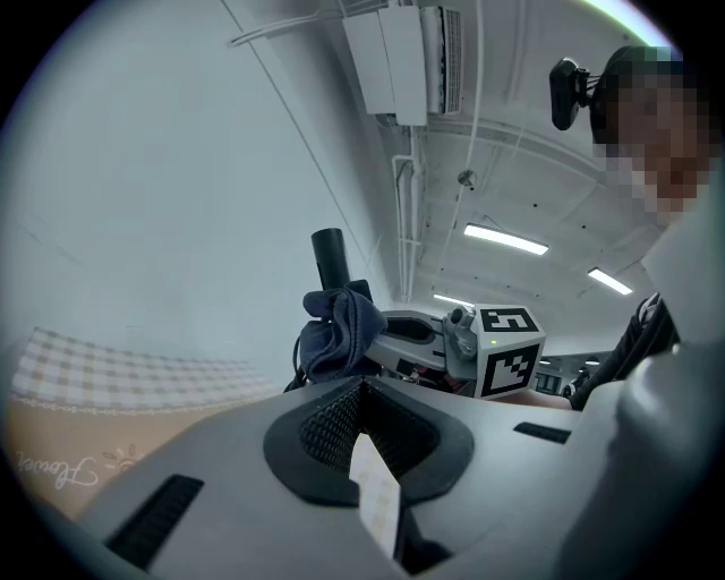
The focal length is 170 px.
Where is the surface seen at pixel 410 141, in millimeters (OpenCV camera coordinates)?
(464, -1404, 1264)

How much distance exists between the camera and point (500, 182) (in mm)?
1891

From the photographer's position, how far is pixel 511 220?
92.75 inches

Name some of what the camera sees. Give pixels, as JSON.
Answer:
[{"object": "pale strip", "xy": [374, 499]}]

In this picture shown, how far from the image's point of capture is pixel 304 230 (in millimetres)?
1203

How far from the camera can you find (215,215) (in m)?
0.61

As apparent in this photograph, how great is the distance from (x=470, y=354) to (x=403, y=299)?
5696mm

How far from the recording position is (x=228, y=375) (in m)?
0.61

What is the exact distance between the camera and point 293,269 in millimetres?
1205

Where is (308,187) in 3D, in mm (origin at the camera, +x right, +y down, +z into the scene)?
(-380, -757, 1111)

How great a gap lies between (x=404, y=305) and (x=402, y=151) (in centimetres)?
467.6

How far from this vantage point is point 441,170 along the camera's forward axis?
2.17 m

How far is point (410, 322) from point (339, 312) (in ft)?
0.33

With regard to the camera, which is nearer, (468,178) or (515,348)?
(515,348)

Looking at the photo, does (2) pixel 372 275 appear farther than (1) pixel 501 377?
Yes

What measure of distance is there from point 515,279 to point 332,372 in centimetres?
561.6

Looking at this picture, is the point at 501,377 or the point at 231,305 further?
the point at 231,305

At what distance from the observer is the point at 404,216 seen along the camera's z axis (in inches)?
88.66
